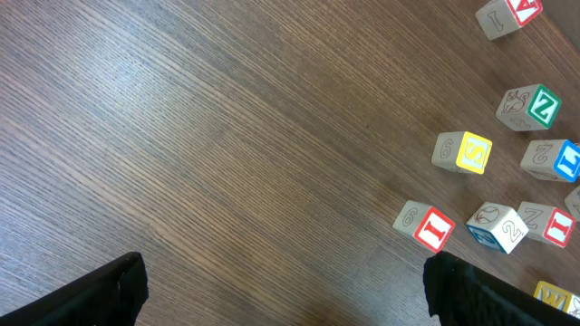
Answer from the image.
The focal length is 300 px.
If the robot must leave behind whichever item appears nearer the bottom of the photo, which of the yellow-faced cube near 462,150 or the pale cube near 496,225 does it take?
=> the yellow-faced cube
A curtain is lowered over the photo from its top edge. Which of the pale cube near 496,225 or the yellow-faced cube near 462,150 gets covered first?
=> the yellow-faced cube
